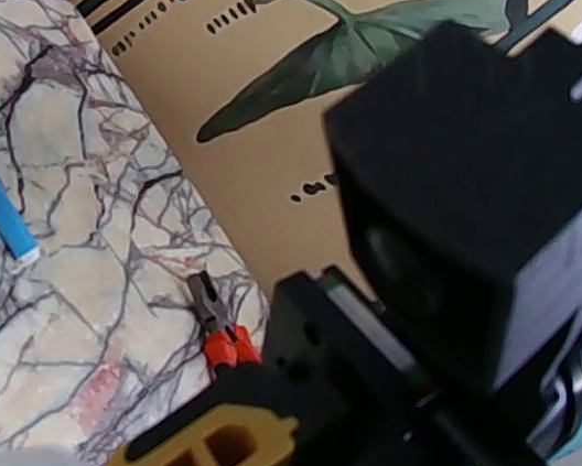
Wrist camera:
[request] Using depth, how far is the surface at 119,246 from the surface at 168,337? Tell me briefly.
[reply] About 7.6cm, straight-line.
[request] distance from camera to the surface at 147,329? Tell me briefly.
[reply] Maybe 51.1cm.
[request] What distance separates the surface at 103,154 from the surface at 155,246? Answer in a sentence.
[reply] It comes to 8.4cm.
